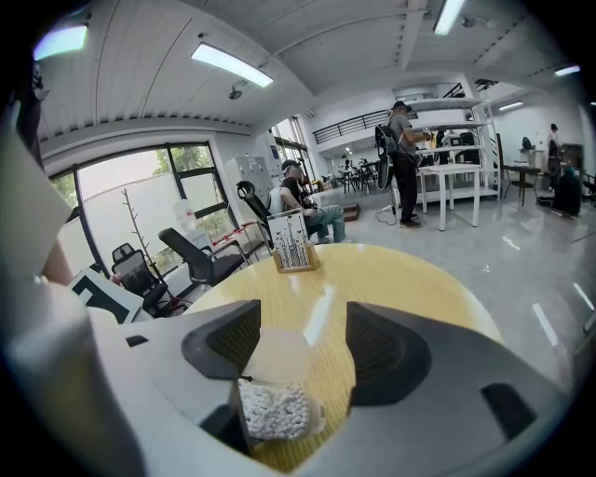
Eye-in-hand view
<question>camera to the point at [291, 362] distance pls
Roughly is fine. Say it as you would aloud.</question>
<answer>Fourteen centimetres.</answer>
<question>Estimate the distance from the camera to the lid at [277, 357]. Roughly is fine. Say it as you would aloud.</question>
<answer>Sixteen centimetres.</answer>
<question>Determine whether the point at [327, 361] is positioned at a distance of less than 7 centimetres from the camera. Write 1 for yes and 0 for no.</question>
<answer>0</answer>
